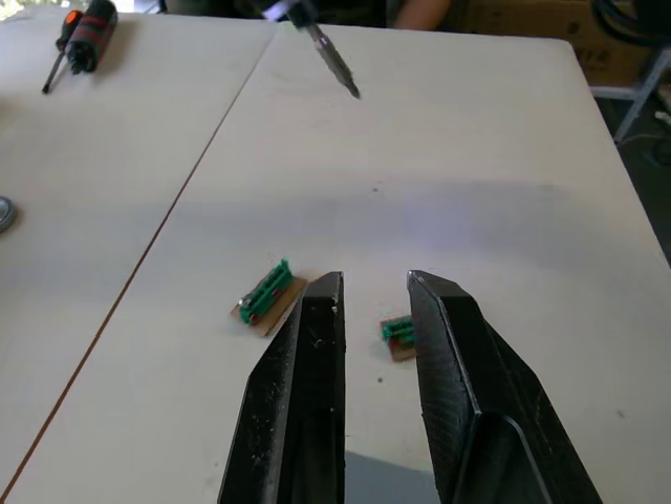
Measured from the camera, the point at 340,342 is 71 mm away.
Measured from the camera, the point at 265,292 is 269 mm away.
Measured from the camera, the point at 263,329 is 268 mm away.
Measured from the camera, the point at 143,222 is 334 mm away.
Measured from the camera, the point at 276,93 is 457 mm away.
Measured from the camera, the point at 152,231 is 328 mm away.
